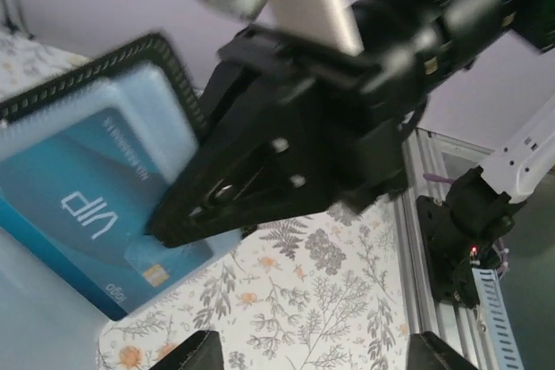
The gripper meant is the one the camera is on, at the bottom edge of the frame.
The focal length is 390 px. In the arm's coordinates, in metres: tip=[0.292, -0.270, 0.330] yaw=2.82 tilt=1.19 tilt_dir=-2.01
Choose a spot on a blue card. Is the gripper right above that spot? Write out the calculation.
Blue card: at (71, 211)
Spot straight below the gripper: below the image
Offset right in the image: about -0.084 m
Offset up in the image: about 0.055 m
Image right, in the arm's axes = (cos(yaw), sin(yaw)) = (cos(2.82), sin(2.82)) = (-0.949, 0.316)
Image up, in the arm's axes = (-sin(yaw), cos(yaw)) = (-0.316, -0.949)
Move = offset right * image right + offset up * image up = -0.084 * (-0.949, 0.316) + 0.055 * (-0.316, -0.949) = (0.062, -0.079) m
Goal = tip + move = (0.292, -0.270) + (0.062, -0.079) = (0.354, -0.349) m
Distance to move = sqrt(0.062^2 + (-0.079)^2) = 0.100 m
Lined up (within 0.02 m)? 0.100 >= 0.02, so no
